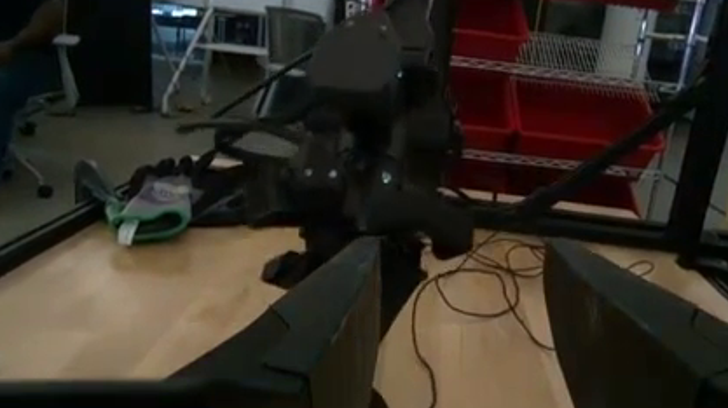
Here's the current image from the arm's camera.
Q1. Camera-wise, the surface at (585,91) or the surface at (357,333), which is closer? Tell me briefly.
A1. The surface at (357,333) is closer.

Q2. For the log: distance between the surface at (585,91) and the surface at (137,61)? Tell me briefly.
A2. Around 3.352 metres, point to point.

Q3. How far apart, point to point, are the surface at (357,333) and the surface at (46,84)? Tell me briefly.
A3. Close to 3.278 metres.

